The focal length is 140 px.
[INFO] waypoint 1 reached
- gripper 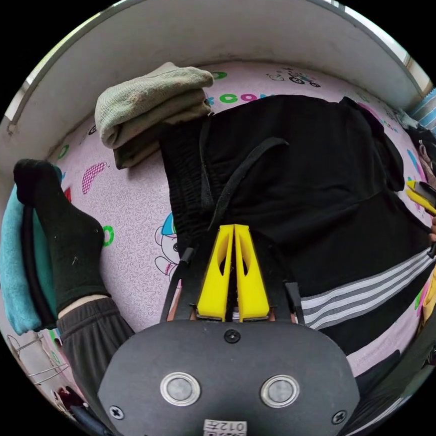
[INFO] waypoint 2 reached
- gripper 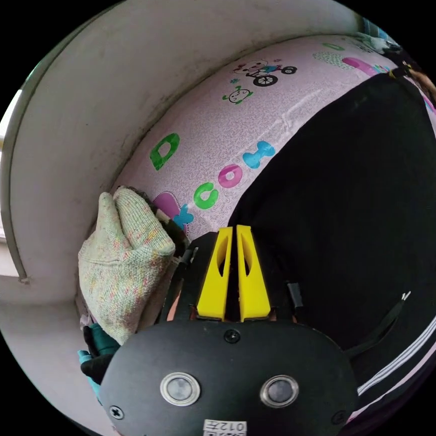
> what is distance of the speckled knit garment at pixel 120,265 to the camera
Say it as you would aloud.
Twelve centimetres
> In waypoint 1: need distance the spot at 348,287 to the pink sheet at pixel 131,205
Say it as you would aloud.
Thirty-nine centimetres
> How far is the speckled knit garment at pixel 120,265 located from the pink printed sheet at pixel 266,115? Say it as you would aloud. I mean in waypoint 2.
Twenty-nine centimetres
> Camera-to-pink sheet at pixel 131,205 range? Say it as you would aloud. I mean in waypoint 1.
Twenty-two centimetres
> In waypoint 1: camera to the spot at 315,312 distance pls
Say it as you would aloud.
Fourteen centimetres
